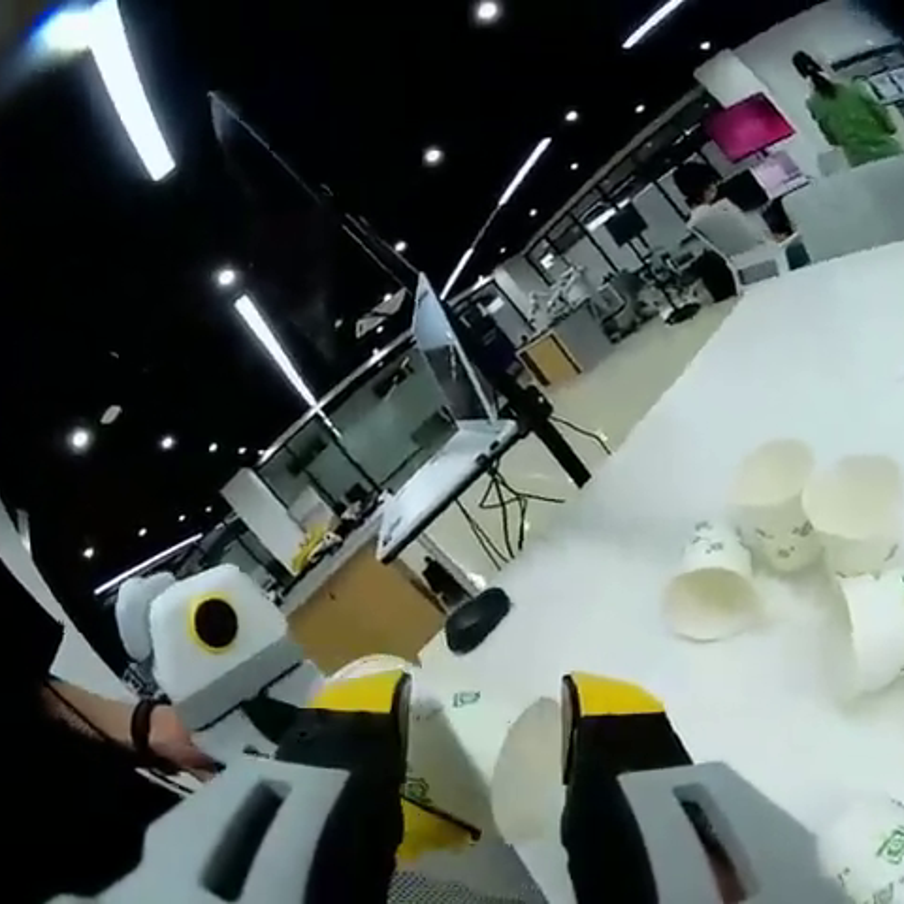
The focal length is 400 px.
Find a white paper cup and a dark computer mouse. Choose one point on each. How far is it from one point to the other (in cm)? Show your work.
White paper cup: at (771, 479), depth ≈ 21.9 cm
Dark computer mouse: at (483, 613), depth ≈ 47.5 cm
Difference in the image plane ≈ 25.6 cm
Depth difference = 47.5 - 21.9 = 25.6 cm
Straight-line distance = √(difference in the image plane² + depth difference²) = √(25.6² + 25.6²) = 36.2 cm
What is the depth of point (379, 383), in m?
5.071
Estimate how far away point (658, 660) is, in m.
0.269
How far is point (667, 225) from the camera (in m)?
3.665
